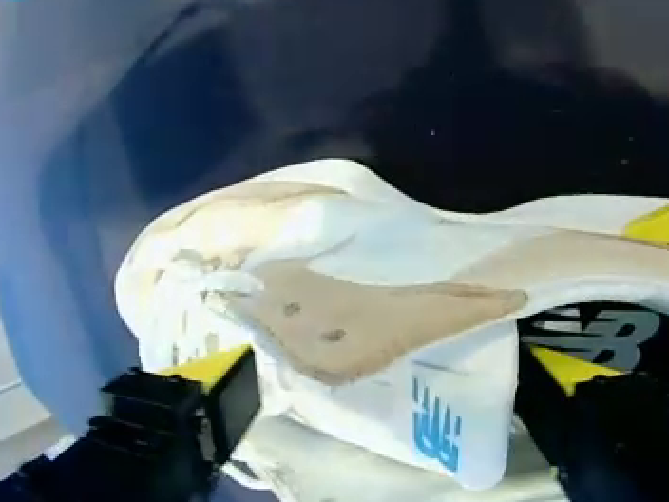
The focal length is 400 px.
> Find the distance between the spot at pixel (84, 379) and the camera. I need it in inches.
Approximately 15.6 inches.
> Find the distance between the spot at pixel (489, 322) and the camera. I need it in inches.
Approximately 2.9 inches.
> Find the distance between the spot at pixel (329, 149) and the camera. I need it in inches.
Approximately 7.3 inches.
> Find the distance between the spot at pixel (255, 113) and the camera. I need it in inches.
Approximately 7.9 inches.
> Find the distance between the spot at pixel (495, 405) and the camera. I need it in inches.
Approximately 3.2 inches.
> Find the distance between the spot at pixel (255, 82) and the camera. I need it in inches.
Approximately 7.7 inches.
